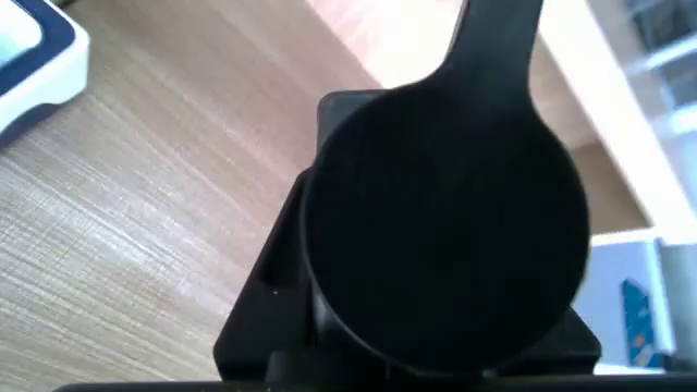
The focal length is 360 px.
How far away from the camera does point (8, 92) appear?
0.669 feet

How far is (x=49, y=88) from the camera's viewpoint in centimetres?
22.4

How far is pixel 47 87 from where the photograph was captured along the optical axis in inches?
8.71

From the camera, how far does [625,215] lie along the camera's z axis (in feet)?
0.975

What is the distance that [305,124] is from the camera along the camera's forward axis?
0.367 m

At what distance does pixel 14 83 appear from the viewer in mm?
206

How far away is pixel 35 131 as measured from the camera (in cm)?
23.3

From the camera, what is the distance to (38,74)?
0.701ft

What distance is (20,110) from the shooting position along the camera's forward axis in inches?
8.43
